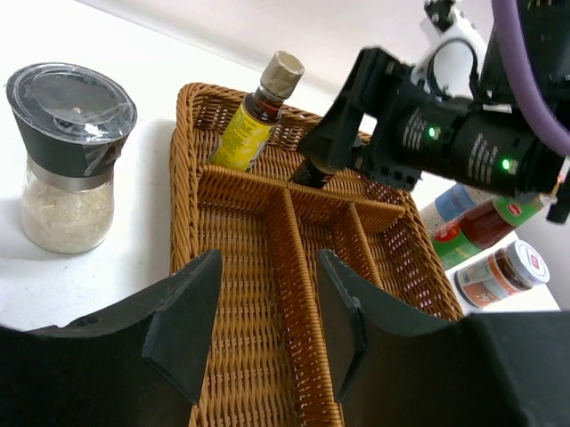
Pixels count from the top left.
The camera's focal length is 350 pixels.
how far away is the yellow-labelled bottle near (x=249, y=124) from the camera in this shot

About 30.3 centimeters

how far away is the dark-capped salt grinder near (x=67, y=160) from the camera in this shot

About 19.2 centimeters

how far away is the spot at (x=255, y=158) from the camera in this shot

About 33.8 centimeters

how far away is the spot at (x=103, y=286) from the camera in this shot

About 27.1 centimeters

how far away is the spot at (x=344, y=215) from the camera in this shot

About 38.7 centimeters

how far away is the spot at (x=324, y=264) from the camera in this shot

About 12.3 centimeters

